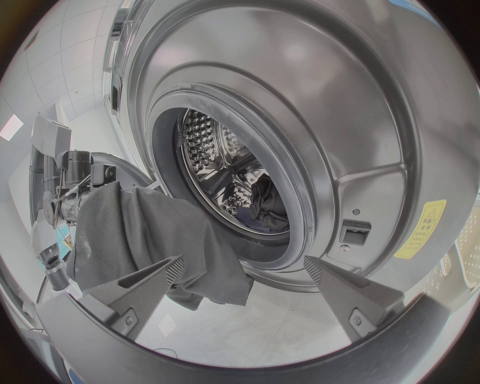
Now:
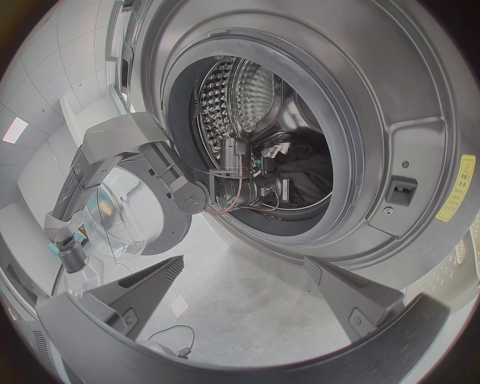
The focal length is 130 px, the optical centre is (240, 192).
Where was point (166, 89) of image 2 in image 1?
[149, 124]
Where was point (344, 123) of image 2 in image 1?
[291, 177]
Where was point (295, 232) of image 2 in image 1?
[269, 257]
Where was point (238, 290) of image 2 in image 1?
[223, 310]
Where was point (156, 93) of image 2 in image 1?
[141, 125]
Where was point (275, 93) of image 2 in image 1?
hidden
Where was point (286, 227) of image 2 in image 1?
[262, 252]
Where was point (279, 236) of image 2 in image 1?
[256, 260]
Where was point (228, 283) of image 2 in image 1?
[213, 304]
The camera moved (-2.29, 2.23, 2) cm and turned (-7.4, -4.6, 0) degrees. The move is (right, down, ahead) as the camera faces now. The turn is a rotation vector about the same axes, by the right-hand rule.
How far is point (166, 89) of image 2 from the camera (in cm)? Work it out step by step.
Same point in image 1: (149, 124)
Lens distortion: too large to triangulate
Depth by eye ≈ 14.2 cm
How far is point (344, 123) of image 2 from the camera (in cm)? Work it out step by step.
Same point in image 1: (291, 177)
Lens distortion: too large to triangulate
Depth by eye ≈ 6.2 cm
